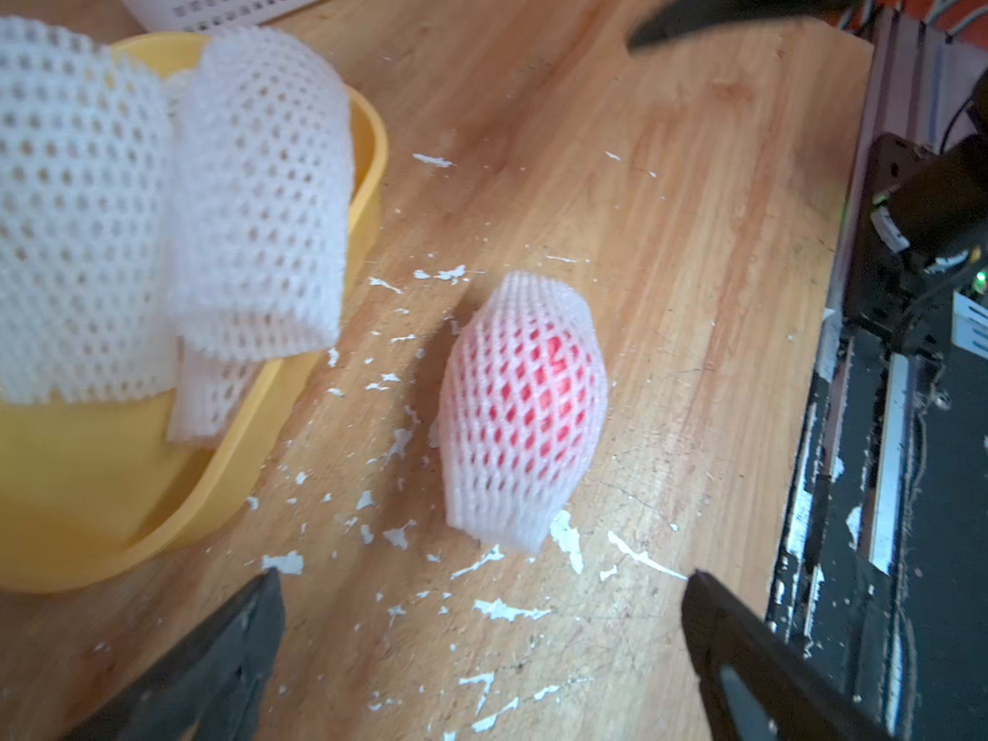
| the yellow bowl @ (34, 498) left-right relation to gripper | left |
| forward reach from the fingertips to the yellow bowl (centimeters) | 8.3 |
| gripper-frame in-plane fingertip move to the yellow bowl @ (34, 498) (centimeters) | left: 21.0 / down: 5.4 |
